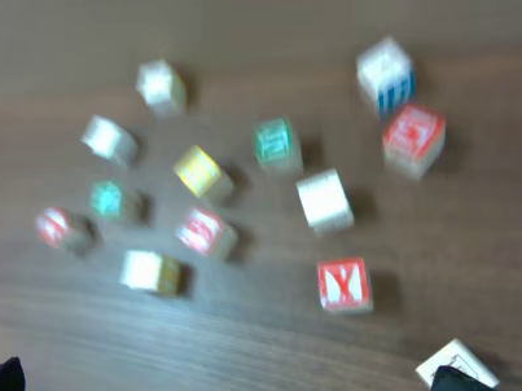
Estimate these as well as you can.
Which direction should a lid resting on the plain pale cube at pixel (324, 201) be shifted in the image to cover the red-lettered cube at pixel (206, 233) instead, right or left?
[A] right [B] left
B

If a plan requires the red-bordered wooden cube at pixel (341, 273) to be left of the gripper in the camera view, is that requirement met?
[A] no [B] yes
A

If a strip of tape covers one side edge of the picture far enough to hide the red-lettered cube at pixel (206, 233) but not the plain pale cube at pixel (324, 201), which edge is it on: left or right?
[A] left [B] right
A

